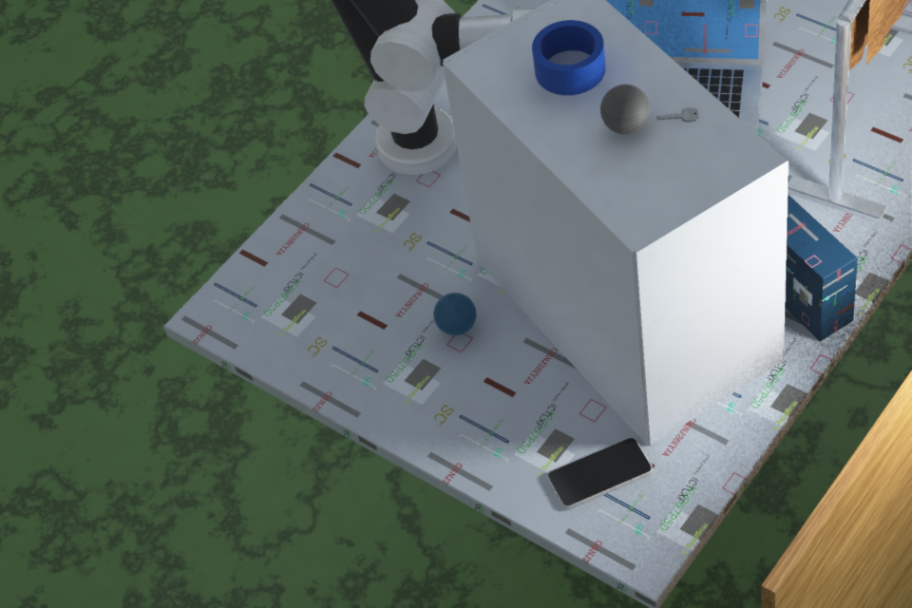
Question: Tell me the distance from the viewpoint to the key @ [684, 115]. Report lengths in meters.
Answer: 2.59

Question: Can you tell how far the ball @ [454, 313] is from the camera in meters?
Answer: 2.91

Question: Determine the distance from the ball @ [454, 313] to the spot at pixel [633, 10]. Report lengths in meters.
Answer: 0.67

Question: camera to the spot at pixel [733, 79] distance pls
Report lengths in meters.
Answer: 3.21

Question: Can you measure the key @ [684, 115] to the spot at pixel [652, 371] in meters?
Answer: 0.36

